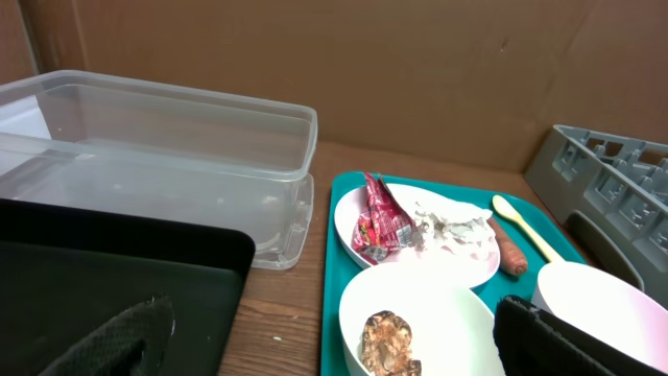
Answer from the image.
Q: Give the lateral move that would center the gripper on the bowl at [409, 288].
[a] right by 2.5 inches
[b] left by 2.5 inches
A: a
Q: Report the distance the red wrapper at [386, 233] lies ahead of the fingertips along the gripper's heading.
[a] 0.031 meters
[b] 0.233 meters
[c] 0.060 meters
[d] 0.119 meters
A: b
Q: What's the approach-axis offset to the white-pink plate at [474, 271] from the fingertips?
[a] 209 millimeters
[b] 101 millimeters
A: a
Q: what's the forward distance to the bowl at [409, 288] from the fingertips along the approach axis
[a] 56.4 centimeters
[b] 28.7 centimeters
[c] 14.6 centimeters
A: c
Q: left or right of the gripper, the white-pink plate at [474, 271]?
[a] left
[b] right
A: b
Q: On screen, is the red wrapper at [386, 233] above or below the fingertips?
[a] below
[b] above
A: b
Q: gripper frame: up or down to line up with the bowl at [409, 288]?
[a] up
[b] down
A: b
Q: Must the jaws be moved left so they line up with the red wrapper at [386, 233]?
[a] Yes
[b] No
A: b
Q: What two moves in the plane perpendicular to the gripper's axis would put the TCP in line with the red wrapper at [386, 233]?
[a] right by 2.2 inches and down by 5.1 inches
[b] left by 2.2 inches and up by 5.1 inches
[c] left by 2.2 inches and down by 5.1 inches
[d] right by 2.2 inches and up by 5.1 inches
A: a
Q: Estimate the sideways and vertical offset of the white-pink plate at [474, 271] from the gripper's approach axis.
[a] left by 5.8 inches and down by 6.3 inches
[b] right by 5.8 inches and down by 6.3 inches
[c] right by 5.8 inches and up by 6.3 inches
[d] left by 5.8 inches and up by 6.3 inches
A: b
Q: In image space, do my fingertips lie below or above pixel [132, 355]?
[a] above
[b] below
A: a
